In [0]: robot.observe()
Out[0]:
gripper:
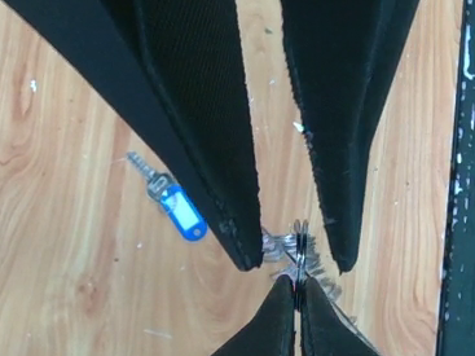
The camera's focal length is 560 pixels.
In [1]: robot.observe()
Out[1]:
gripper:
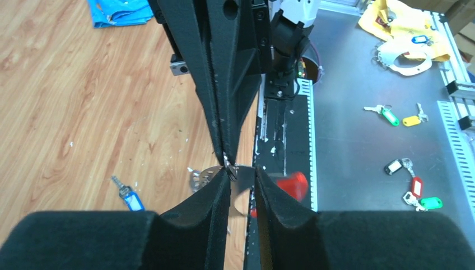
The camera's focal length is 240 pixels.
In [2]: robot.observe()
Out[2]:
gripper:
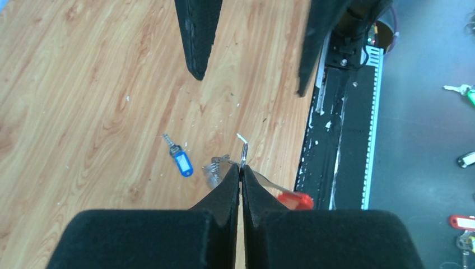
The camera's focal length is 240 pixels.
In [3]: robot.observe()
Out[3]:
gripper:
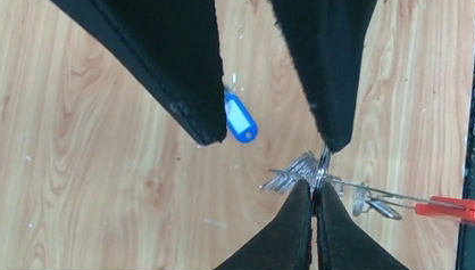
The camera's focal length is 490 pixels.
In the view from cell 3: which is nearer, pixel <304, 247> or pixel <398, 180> Should be pixel <304, 247>.
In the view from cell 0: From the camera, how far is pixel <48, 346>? Looks like 45.4 cm.
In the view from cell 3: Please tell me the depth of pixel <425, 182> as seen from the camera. 39.8 cm.
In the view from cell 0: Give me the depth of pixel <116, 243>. 45.9 cm from the camera.
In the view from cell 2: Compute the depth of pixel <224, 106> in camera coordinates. About 47.4 cm from the camera.
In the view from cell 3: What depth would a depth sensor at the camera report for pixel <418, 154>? Pixel <418, 154> sits about 40.2 cm away.
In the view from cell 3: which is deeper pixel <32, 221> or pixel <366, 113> Pixel <32, 221> is farther.
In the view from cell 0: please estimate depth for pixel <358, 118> Maybe 9.4 cm.
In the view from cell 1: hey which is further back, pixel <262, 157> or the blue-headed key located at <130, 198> Pixel <262, 157> is farther.
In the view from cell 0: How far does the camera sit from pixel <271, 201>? About 43.9 cm.
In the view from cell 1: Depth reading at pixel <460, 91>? The depth is 62.2 cm.
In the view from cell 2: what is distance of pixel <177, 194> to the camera It's about 42.7 cm away.
